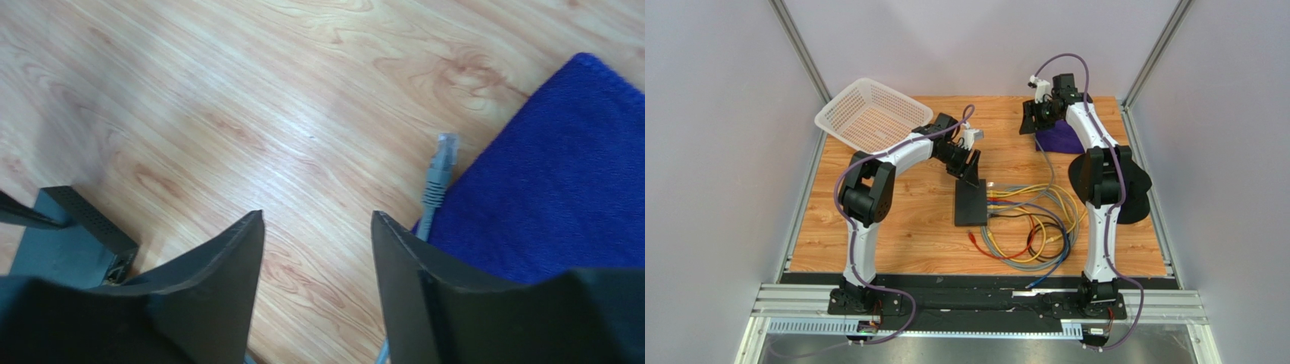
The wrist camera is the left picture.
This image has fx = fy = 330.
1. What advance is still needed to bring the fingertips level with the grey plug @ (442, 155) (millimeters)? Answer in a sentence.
Measured along the approach axis, the fingertips are short of the grey plug @ (442, 155) by 57mm.
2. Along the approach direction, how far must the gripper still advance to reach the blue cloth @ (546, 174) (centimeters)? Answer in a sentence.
Looking down the gripper's axis, the fingertips are behind the blue cloth @ (546, 174) by 3.6cm.
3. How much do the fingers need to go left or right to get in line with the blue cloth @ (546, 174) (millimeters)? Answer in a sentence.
The off-center distance of the blue cloth @ (546, 174) from the gripper centerline is 127mm to the right.
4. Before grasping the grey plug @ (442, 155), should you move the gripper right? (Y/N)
Y
